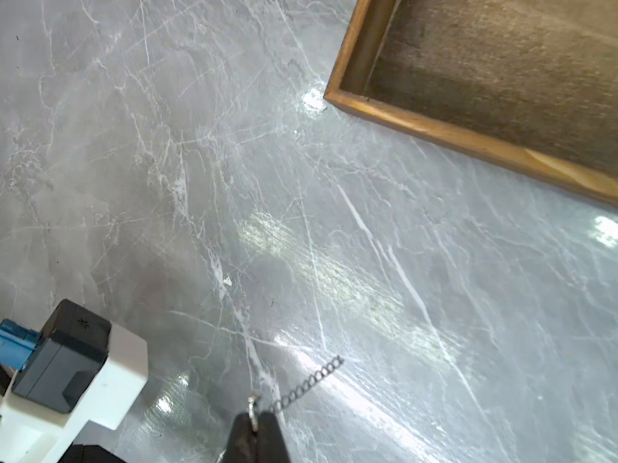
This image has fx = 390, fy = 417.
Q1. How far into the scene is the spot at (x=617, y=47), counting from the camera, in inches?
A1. 7.1 inches

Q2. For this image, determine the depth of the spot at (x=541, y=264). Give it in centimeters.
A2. 19.5 centimeters

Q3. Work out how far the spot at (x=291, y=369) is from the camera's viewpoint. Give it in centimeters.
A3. 24.1 centimeters

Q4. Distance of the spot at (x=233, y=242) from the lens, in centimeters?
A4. 25.1 centimeters

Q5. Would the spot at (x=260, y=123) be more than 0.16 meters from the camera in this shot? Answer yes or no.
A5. yes

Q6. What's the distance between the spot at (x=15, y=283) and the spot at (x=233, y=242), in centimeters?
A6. 24.3 centimeters

